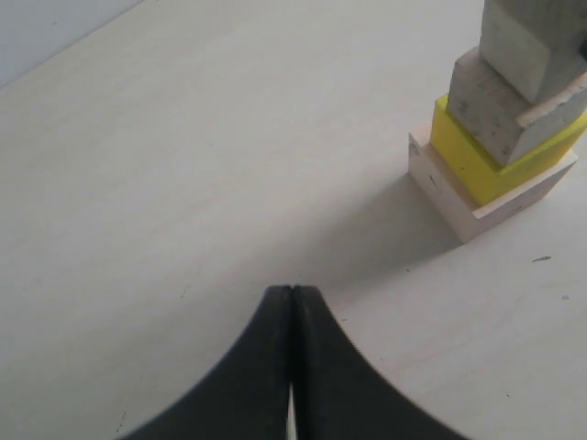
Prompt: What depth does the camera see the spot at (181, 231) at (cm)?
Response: Roughly 44.8 centimeters.

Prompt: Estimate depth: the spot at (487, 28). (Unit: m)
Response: Looks like 0.207 meters.

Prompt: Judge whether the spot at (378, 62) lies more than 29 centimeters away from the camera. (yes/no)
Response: Yes

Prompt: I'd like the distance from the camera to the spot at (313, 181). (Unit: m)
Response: 0.433 meters or so.

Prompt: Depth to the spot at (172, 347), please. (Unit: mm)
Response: About 410 millimeters.

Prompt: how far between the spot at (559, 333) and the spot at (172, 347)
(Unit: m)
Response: Roughly 0.318 meters in a straight line.

